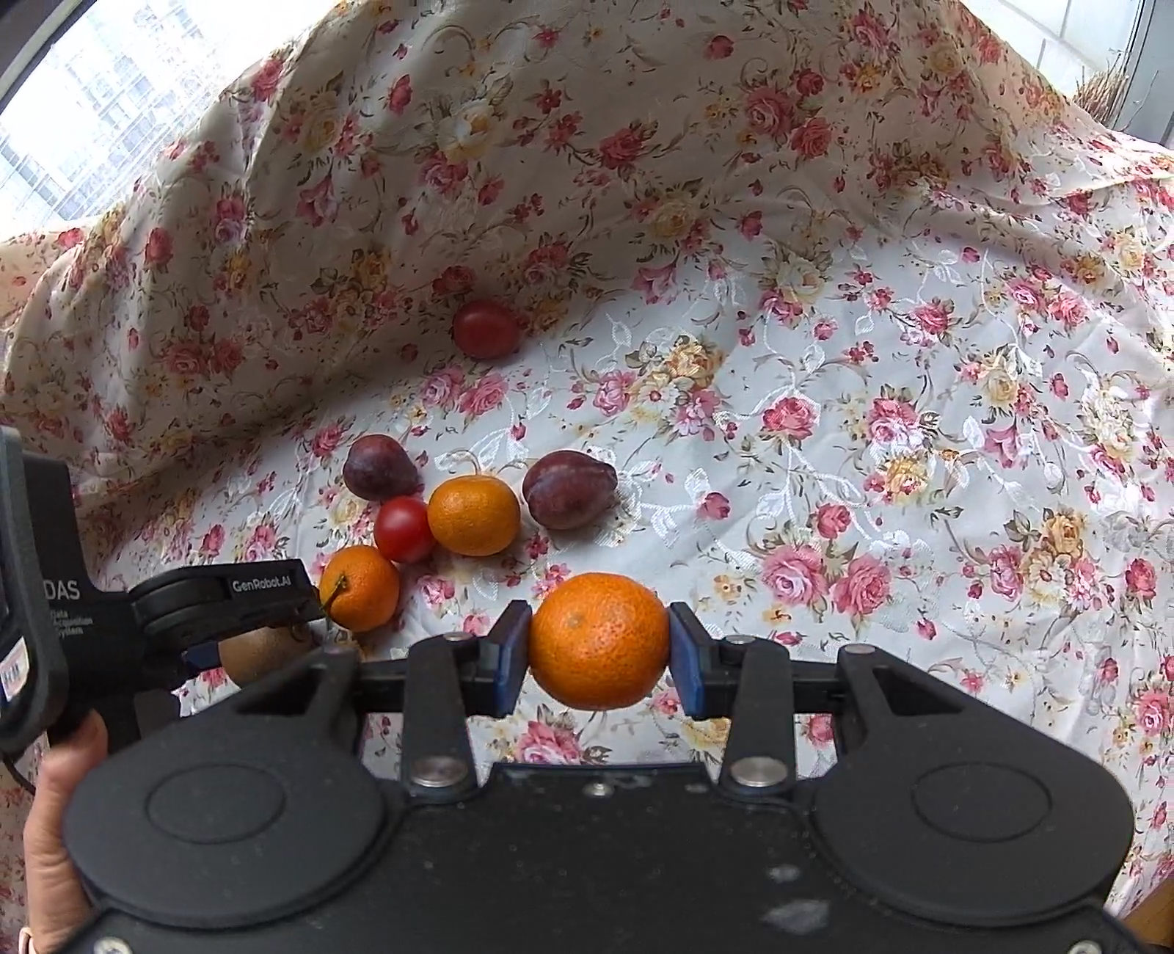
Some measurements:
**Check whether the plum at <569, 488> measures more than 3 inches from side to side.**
No

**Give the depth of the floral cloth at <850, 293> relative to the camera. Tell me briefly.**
Roughly 11.2 inches.

